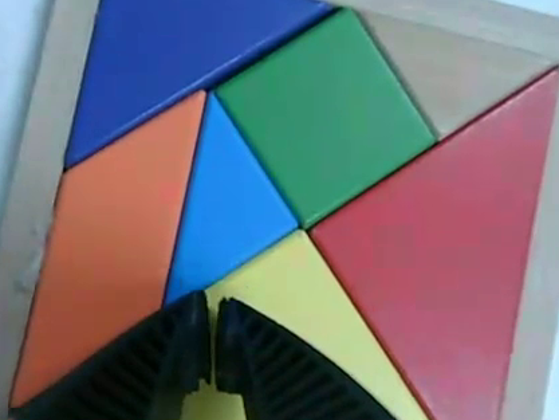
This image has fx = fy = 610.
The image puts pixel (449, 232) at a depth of 6 in.
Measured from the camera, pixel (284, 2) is 6 in away.
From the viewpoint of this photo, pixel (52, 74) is 5 in away.
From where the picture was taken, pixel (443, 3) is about 6 in away.
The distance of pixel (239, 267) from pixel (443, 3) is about 3 in.
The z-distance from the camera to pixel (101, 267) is 5 in.
